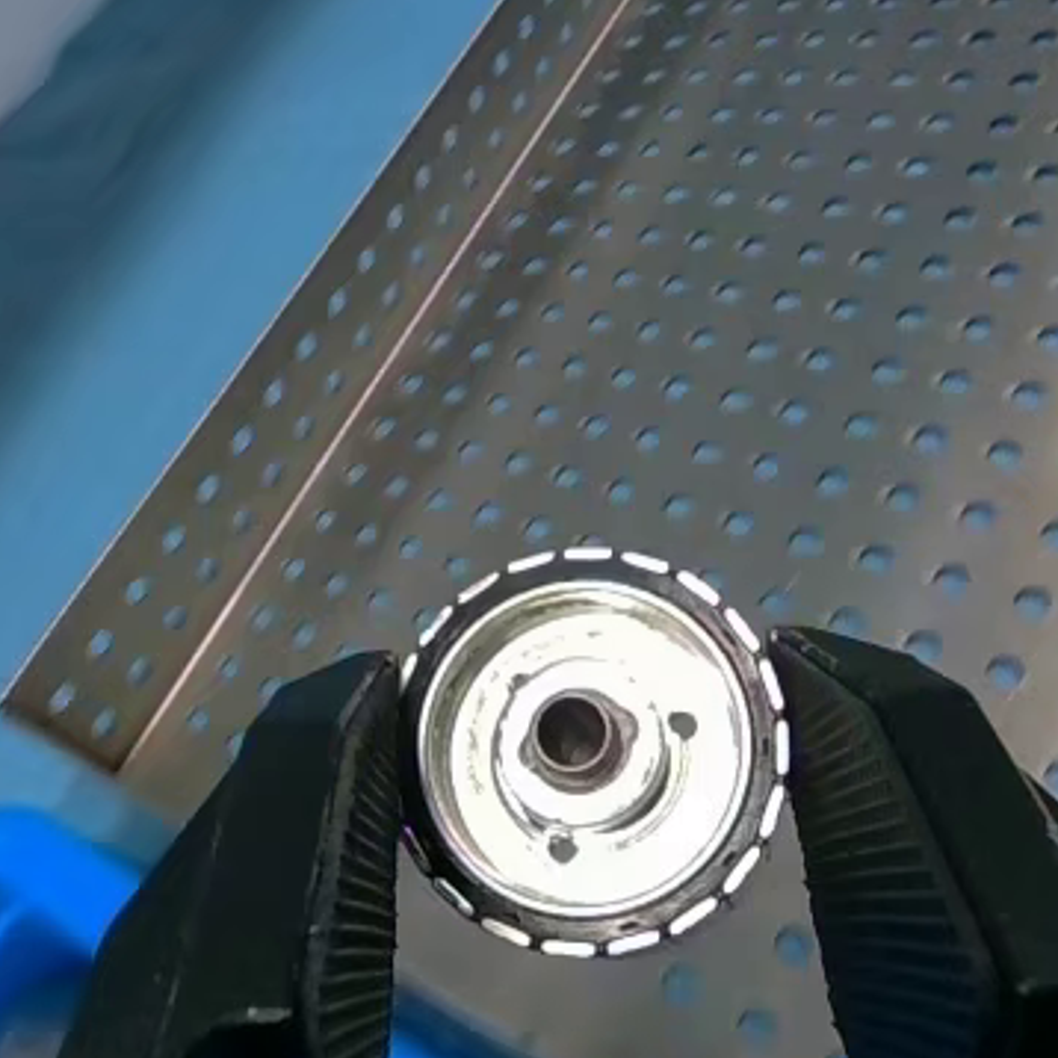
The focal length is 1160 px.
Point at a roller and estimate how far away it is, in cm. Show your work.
Position in the image: (589, 746)
Opposite edges: (595, 548), (595, 953)
Size in the image = 953 − 548 = 405 px
Actual size ≈ 3.6 cm
Depth = focal length × actual size ÷ size in the image = 1160 × 3.6 ÷ 405 = 10.3 cm
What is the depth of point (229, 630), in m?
0.300
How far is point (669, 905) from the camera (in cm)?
9.9
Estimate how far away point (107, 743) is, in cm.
29.1
